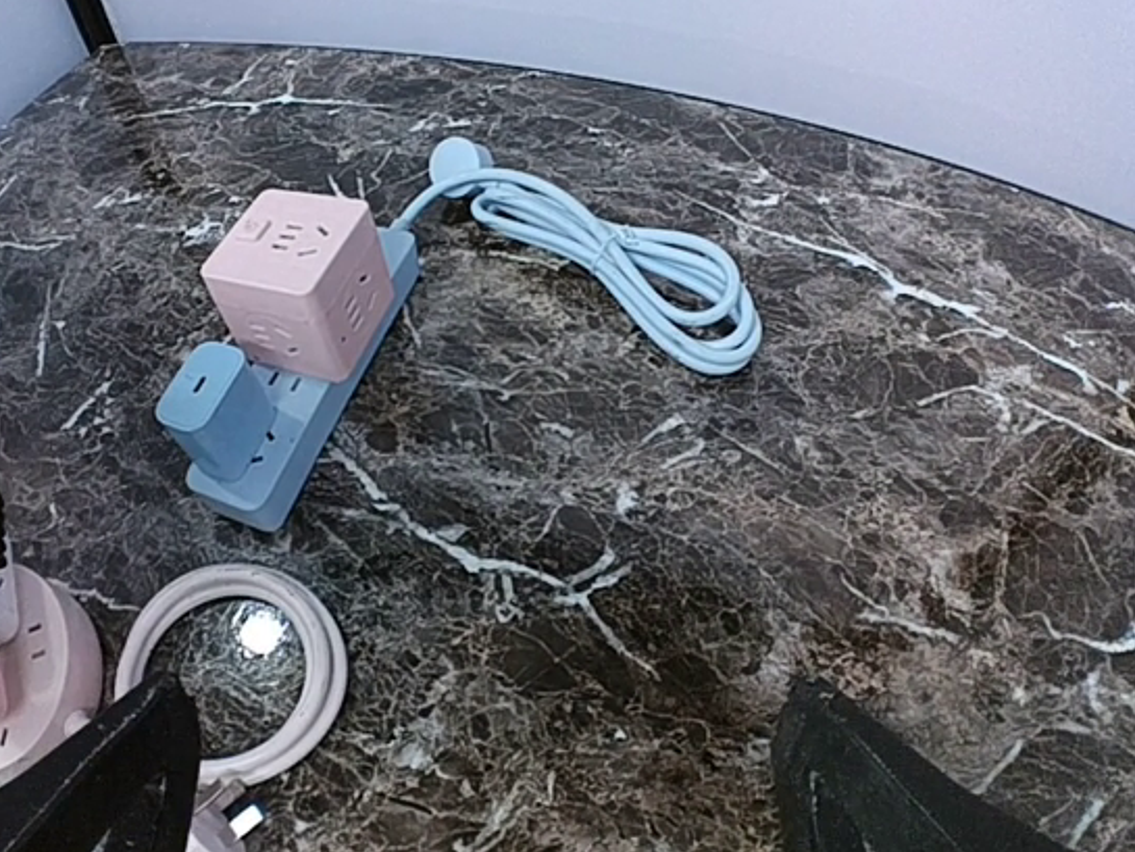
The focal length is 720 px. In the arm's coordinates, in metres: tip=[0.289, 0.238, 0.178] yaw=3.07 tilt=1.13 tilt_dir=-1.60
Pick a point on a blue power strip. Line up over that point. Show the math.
Blue power strip: at (253, 428)
Spot straight below the gripper: (531, 803)
Offset right in the image ≈ -0.114 m
Offset up in the image ≈ 0.145 m
Image right, in the arm's axes = (cos(yaw), sin(yaw)) = (cos(3.07), sin(3.07)) = (-0.997, 0.072)
Image up, in the arm's axes = (-sin(yaw), cos(yaw)) = (-0.072, -0.997)
Move = offset right * image right + offset up * image up = -0.114 * (-0.997, 0.072) + 0.145 * (-0.072, -0.997) = (0.103, -0.153) m
Goal = tip + move = (0.289, 0.238) + (0.103, -0.153) = (0.392, 0.085) m
Distance to move = sqrt(0.103^2 + (-0.153)^2) = 0.184 m
Lined up to begin with (within 0.02 m)? 0.184 >= 0.02, so no
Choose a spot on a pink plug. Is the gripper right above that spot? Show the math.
Pink plug: at (300, 286)
Spot straight below the gripper: (531, 803)
Offset right in the image ≈ -0.083 m
Offset up in the image ≈ 0.179 m
Image right, in the arm's axes = (cos(yaw), sin(yaw)) = (cos(3.07), sin(3.07)) = (-0.997, 0.072)
Image up, in the arm's axes = (-sin(yaw), cos(yaw)) = (-0.072, -0.997)
Move = offset right * image right + offset up * image up = -0.083 * (-0.997, 0.072) + 0.179 * (-0.072, -0.997) = (0.070, -0.184) m
Goal = tip + move = (0.289, 0.238) + (0.070, -0.184) = (0.359, 0.054) m
Distance to move = sqrt(0.070^2 + (-0.184)^2) = 0.197 m
Lined up (within 0.02 m)? 0.197 >= 0.02, so no
